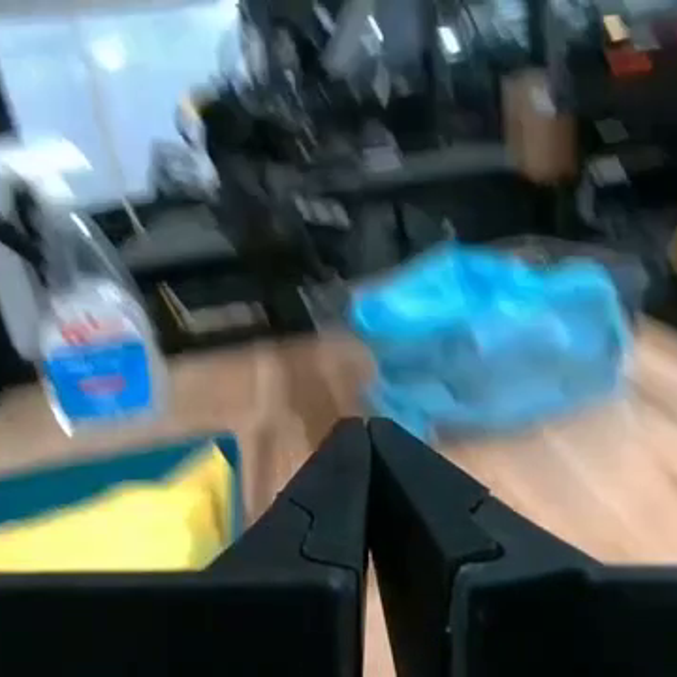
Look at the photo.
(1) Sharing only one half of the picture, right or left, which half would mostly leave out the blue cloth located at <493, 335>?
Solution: Left
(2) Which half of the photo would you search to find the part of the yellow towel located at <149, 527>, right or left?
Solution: Left
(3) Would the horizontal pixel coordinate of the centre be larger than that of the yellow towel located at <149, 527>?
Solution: Yes
